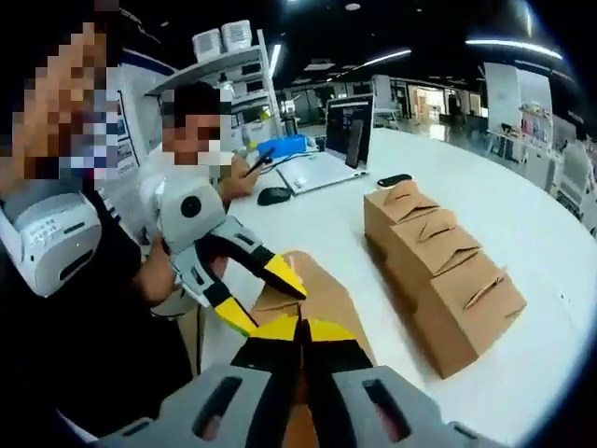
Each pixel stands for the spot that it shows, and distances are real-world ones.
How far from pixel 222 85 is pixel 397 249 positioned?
2285 millimetres

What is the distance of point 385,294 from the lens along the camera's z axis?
0.243 m

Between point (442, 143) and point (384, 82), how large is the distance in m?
4.872

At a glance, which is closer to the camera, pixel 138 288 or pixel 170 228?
pixel 170 228

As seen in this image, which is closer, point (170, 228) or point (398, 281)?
point (170, 228)

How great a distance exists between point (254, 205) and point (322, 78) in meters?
5.558

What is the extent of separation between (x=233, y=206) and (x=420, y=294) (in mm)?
544

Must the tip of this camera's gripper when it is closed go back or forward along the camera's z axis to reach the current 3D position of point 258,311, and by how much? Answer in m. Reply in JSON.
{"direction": "forward", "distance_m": 0.039}

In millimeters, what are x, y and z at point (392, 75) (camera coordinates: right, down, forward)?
(2507, -4165, 3840)

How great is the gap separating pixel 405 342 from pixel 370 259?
0.152m

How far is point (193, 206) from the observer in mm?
172

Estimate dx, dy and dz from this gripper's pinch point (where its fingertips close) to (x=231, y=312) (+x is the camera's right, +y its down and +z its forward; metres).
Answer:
(-0.070, 0.018, 0.018)

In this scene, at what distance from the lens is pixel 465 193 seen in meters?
0.403

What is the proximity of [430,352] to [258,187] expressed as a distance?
26.05 inches

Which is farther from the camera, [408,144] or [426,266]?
[408,144]

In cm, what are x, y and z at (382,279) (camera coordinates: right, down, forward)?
(11.9, 8.0, 26.5)

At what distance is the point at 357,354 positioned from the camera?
73mm

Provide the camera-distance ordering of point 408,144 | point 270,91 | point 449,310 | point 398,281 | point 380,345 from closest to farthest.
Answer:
point 449,310, point 380,345, point 398,281, point 408,144, point 270,91

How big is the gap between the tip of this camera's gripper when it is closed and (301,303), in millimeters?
43

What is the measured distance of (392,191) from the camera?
267 mm

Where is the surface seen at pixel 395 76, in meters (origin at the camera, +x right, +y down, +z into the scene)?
(2.589, -4.147, 3.834)

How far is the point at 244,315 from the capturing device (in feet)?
0.480

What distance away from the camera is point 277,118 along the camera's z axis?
1.755 meters

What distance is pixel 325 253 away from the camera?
339mm

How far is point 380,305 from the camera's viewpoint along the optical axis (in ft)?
0.759

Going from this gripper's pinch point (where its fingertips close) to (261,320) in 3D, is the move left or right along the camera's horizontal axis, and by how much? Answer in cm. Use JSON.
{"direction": "left", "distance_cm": 4.7}

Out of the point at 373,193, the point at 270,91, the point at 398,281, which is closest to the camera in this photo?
the point at 398,281
